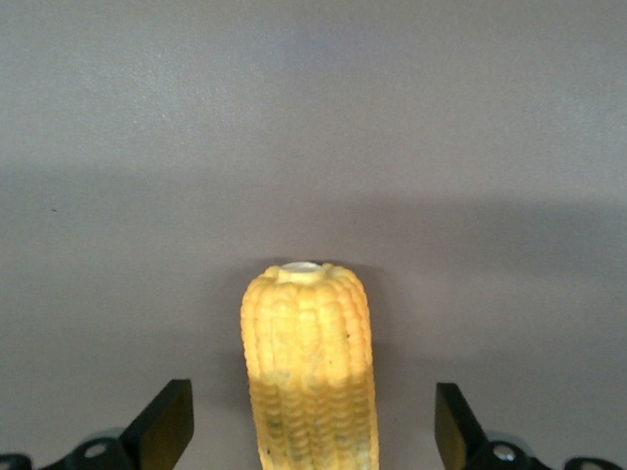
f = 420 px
lateral correction for the corn at x=305, y=324 (cm; use signs: + is left): +0.3
